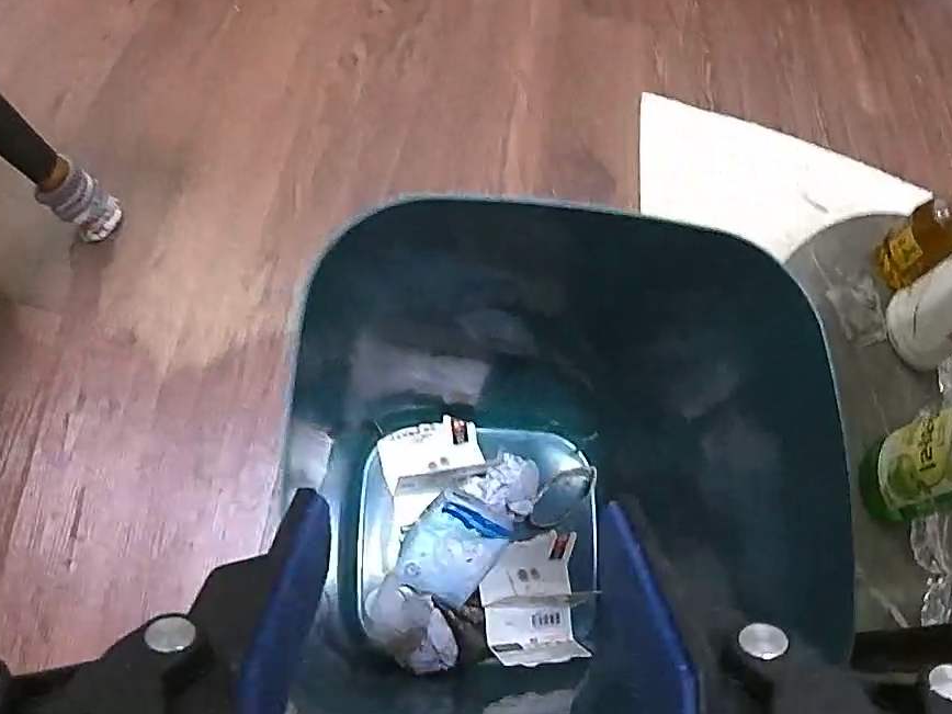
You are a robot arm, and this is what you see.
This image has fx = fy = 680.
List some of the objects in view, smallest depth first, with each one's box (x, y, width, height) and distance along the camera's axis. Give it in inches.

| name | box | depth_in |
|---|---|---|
| crumpled plastic wrapper | [363, 576, 97, 100] | 16.7 |
| crumpled plastic wrapper | [453, 452, 88, 67] | 17.6 |

